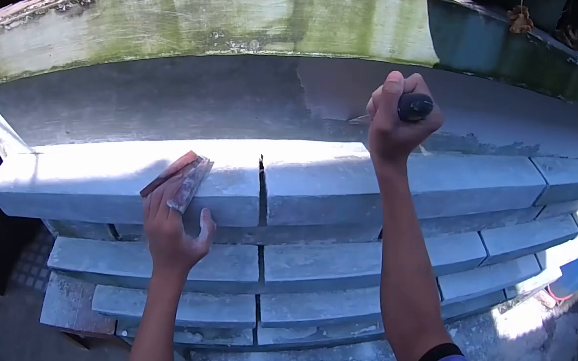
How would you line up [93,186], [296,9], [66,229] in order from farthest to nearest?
[66,229] → [93,186] → [296,9]

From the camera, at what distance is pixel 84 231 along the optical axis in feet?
1.908

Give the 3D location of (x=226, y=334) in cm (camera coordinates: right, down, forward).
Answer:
(-21.2, 55.8, 97.6)

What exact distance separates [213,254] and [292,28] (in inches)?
20.64

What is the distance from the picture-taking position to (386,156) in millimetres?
314

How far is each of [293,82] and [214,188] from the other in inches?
7.09

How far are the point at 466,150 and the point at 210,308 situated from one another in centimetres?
75.1

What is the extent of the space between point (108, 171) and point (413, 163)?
49.8 centimetres

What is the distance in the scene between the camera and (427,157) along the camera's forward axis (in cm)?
49.3

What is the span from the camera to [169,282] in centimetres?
36.5

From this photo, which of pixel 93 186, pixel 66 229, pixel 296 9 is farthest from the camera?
pixel 66 229

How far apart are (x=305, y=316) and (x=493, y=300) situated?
1.003 m

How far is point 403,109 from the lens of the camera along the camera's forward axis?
267mm

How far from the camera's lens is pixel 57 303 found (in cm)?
98.9

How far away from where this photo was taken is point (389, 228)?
356mm

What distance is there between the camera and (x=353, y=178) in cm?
44.5

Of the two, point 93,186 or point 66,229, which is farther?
point 66,229

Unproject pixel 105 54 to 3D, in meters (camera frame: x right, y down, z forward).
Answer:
(-0.175, -0.124, 0.236)

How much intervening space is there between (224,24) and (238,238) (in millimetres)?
489

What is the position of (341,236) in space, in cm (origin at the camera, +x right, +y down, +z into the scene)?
(12.0, 12.6, 67.0)

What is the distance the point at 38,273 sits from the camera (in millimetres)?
1436
